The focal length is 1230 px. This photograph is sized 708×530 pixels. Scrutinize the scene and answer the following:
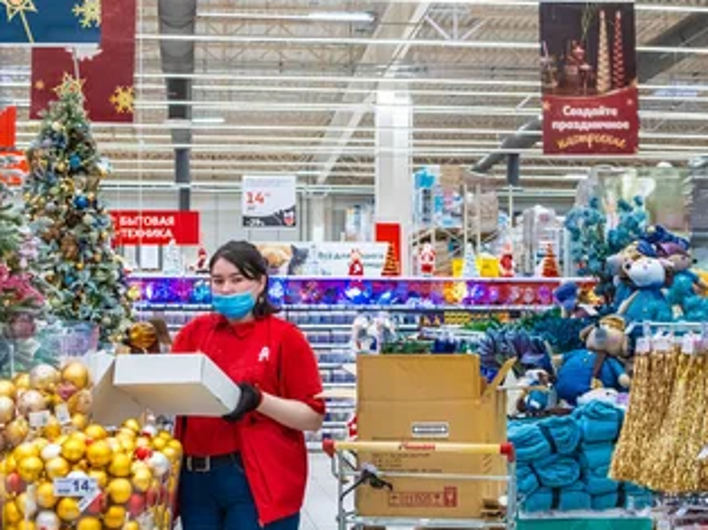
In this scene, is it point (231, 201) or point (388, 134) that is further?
point (231, 201)

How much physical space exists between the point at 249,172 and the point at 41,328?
31.5 metres

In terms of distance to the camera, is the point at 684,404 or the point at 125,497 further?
the point at 684,404

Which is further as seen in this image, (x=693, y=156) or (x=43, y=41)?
(x=693, y=156)

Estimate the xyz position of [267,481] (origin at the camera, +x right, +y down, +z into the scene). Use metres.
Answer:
(-0.27, 0.68, 3.85)

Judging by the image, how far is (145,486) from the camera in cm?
274

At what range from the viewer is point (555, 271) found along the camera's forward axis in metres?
14.8

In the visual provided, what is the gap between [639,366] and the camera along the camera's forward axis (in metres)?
4.83

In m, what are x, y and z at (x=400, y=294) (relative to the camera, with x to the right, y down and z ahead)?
(0.54, 0.35, 14.72)

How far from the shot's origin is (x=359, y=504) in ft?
13.0

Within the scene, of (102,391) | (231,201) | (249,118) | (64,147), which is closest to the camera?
(102,391)

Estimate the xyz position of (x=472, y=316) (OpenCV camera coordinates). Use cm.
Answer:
(136, 60, 1439)

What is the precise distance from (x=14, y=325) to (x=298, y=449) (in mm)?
1004

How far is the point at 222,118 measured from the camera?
25.8 metres

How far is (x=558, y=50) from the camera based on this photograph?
12263 mm

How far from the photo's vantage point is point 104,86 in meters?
9.90

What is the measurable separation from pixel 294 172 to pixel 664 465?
98.1ft

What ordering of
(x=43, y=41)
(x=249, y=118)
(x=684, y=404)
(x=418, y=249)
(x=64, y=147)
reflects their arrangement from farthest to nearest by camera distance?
(x=249, y=118) → (x=418, y=249) → (x=64, y=147) → (x=43, y=41) → (x=684, y=404)

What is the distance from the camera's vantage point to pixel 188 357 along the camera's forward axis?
10.5 ft

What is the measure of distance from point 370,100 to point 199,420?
1967 cm

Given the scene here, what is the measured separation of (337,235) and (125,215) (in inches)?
754

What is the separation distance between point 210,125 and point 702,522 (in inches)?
857

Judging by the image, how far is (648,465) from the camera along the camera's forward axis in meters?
4.52
